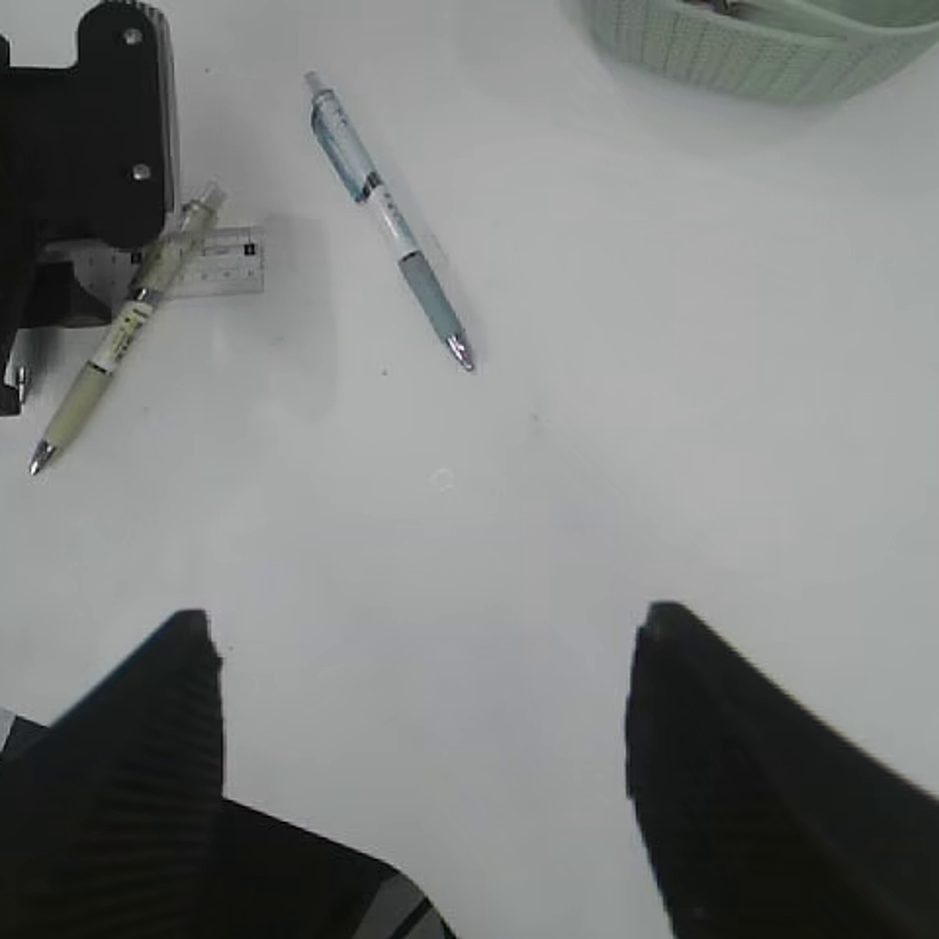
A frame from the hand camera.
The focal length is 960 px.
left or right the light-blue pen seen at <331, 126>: left
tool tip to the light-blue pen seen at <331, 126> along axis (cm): 33.9
